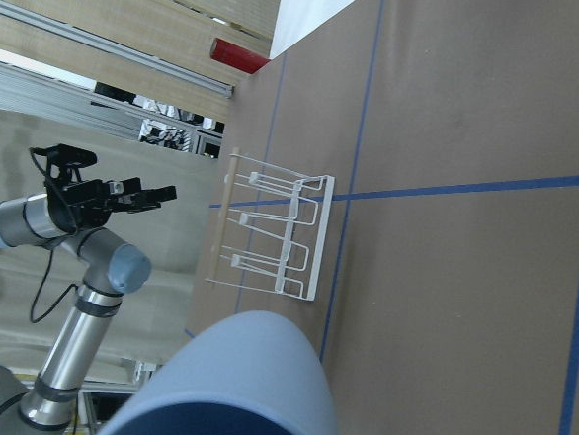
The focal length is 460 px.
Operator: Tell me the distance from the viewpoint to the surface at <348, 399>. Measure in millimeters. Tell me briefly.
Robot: Estimated at 669 mm.
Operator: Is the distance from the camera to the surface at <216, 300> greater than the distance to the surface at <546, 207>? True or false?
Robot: True
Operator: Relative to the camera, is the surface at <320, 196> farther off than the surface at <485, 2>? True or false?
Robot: True
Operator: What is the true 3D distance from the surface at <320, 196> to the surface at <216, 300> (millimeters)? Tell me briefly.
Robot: About 551 mm.
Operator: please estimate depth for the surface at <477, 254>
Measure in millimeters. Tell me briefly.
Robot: Looks like 517 mm.
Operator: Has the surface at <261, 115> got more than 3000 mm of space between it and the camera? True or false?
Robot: False
